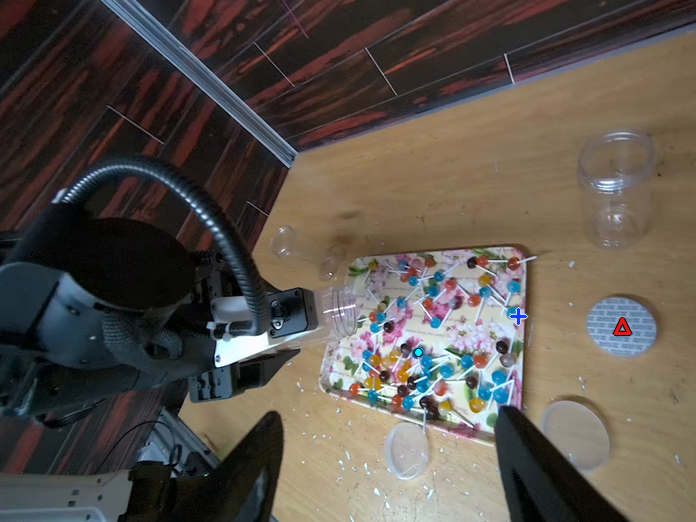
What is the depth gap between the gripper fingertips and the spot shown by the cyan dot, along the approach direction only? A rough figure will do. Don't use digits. Two hundred twenty-nine millimetres
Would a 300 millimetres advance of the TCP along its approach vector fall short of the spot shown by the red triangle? No
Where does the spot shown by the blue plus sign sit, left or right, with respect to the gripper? Right
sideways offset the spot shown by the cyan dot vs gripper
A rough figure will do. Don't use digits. Right forty-four millimetres
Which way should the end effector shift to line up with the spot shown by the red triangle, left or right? Right
